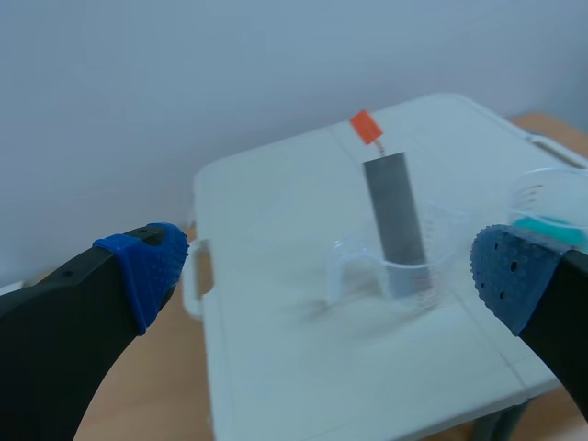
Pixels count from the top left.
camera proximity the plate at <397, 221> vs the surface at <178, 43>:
The plate at <397, 221>.
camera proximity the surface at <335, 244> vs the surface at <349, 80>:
The surface at <335, 244>.
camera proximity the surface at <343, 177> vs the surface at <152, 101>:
The surface at <343, 177>.
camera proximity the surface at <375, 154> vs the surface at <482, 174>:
The surface at <482, 174>.
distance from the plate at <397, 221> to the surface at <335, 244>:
114 millimetres.
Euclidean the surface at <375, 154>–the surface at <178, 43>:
417 millimetres.
